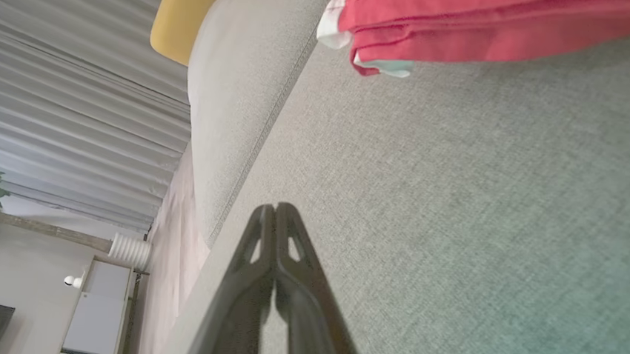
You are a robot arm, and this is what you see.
The actual distance between the spot at (360,85) and the spot at (218,77) is close to 71 centimetres.
In terms of distance to the camera, between the spot at (394,221) and the spot at (519,138) the larger belongs to the spot at (394,221).
When the spot at (218,77) and the spot at (236,292) are compared by camera distance, the farther is the spot at (218,77).
The estimated distance from the spot at (433,176) to the spot at (236,292) is 12 centimetres.
The spot at (433,176) has a depth from the camera of 17 centimetres.
Of the pair the spot at (128,130) and the spot at (360,85), the one farther out is the spot at (128,130).
